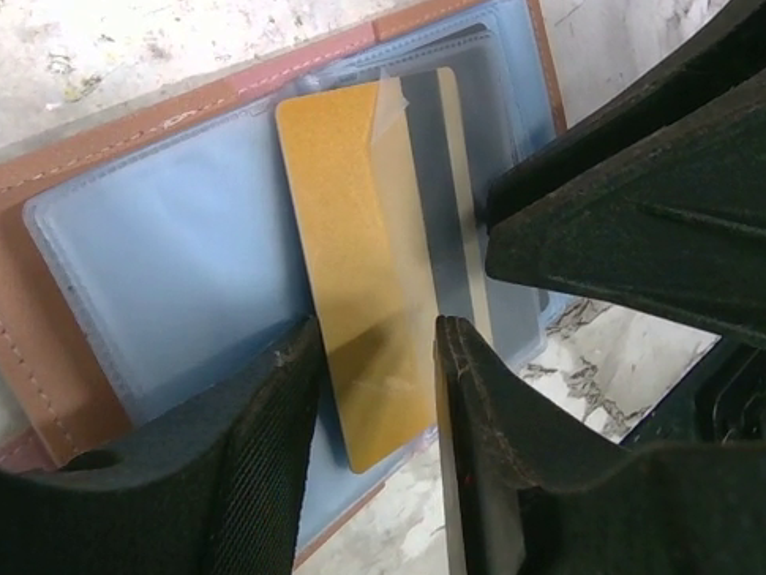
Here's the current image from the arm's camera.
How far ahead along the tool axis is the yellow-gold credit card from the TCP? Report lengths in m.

around 0.018m

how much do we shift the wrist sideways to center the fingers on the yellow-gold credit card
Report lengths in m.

left by 0.002m

